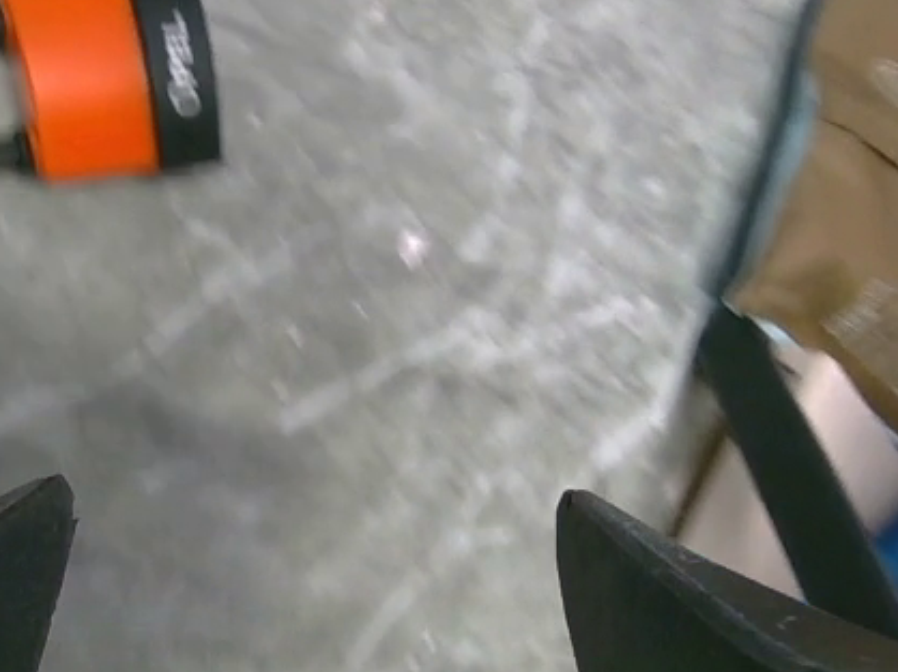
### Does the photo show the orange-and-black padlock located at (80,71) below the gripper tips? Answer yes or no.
no

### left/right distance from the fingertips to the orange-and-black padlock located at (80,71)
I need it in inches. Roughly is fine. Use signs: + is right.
-2

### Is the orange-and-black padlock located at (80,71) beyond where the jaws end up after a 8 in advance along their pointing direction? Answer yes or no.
no

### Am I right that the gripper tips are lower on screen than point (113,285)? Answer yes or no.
yes

